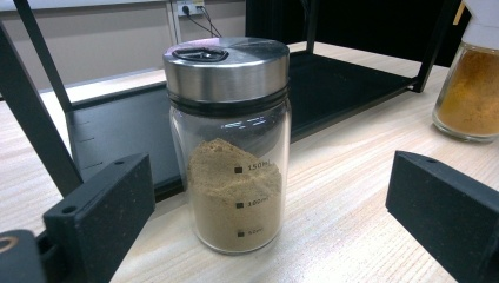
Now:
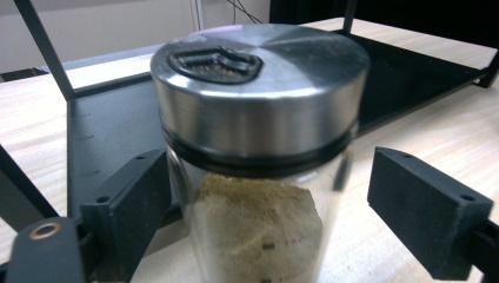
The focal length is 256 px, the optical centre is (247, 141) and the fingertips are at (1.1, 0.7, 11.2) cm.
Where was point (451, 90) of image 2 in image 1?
[390, 93]
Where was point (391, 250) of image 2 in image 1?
[338, 205]
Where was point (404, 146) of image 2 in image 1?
[353, 137]
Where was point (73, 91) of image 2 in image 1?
[71, 104]
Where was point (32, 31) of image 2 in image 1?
[39, 52]
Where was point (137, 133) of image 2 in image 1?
[132, 135]
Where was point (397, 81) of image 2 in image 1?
[350, 88]
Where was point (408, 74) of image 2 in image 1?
[358, 83]
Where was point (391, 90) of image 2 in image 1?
[344, 94]
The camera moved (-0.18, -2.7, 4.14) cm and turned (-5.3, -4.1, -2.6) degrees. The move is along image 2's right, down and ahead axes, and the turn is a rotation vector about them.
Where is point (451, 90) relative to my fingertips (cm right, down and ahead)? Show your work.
In image 1: (390, 93)
Lens distortion: small
Without the rotation = (390, 93) rotated by (5.3, 4.1, 2.6) degrees = (421, 73)
Shift in x = 421 - 451 = -30 px
Pixels from centre = 421 - 247 = 174 px
Depth = (focal length * move right - pixels from centre * move ahead) / shift = (256 * (-0.18) - 174 * 4.14) / (-30) = (-46.08 - 720.36) / (-30) = -766.44 / (-30) = 25.5 cm
Right of the camera: about 20.5 cm
Down from the camera: about -5.1 cm
From the fingertips = (right, down, depth) - fingertips = (20.5, -5.1, 25.5) - (1.1, 0.7, 11.2) = (19.4, -5.8, 14.3) cm
Between the fingers? no
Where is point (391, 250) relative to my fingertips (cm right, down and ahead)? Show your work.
In image 1: (338, 205)
Lens distortion: small
Without the rotation = (338, 205) rotated by (5.3, 4.1, 2.6) degrees = (355, 186)
Shift in y = 186 - 250 = -64 px
Pixels from centre = 186 - 141 = 45 px
Depth = (focal length * move down - pixels from centre * move ahead) / shift = (256 * (-2.7) - 45 * 4.14) / (-64) = (-691.2 - 186.3) / (-64) = -877.5 / (-64) = 13.7 cm
Right of the camera = (x - centre x) * depth / focal length = (391 - 247) * 13.7 / 256 = 7.7 cm
Down from the camera = (y - centre y) * depth / focal length = (250 - 141) * 13.7 / 256 = 5.8 cm
From the fingertips = (right, down, depth) - fingertips = (7.7, 5.8, 13.7) - (1.1, 0.7, 11.2) = (6.6, 5.1, 2.5) cm
Between the fingers? no
